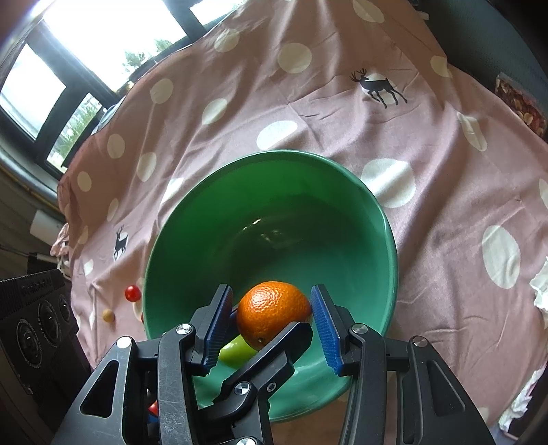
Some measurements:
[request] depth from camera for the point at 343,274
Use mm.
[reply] 177 millimeters
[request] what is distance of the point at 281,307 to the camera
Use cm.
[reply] 10.5 centimeters
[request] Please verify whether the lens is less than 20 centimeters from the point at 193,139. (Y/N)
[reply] N
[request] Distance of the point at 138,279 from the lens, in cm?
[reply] 29.4 centimeters
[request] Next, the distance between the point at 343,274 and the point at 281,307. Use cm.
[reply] 9.2 centimeters
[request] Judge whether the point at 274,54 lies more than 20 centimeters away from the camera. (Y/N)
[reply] Y
